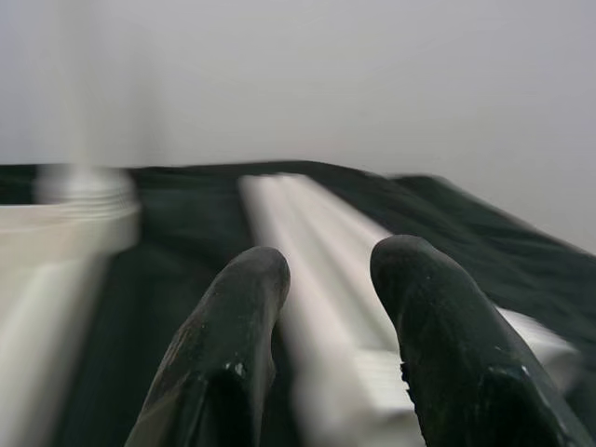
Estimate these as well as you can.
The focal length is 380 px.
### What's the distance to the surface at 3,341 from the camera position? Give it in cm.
Somewhere near 19.2cm.

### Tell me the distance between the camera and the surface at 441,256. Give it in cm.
It's roughly 8.0cm from the lens.

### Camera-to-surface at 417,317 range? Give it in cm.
Roughly 7.2cm from the viewpoint.

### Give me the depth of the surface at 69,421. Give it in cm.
Approximately 16.7cm.

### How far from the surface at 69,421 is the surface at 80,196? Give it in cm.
Just about 20.6cm.

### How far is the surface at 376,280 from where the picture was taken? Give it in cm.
About 9.7cm from the camera.

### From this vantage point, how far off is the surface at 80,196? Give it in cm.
32.1cm.

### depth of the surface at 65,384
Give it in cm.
The surface at 65,384 sits about 18.4cm away.

